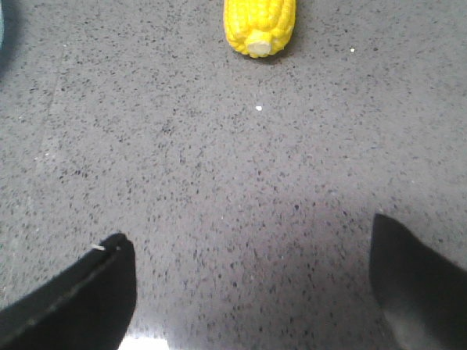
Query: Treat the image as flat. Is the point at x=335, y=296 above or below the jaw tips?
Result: The point at x=335, y=296 appears below the jaw tips in the image.
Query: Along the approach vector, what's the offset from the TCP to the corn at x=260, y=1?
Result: It's 6.9 inches.
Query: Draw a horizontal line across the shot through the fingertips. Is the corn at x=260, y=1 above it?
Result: Yes.
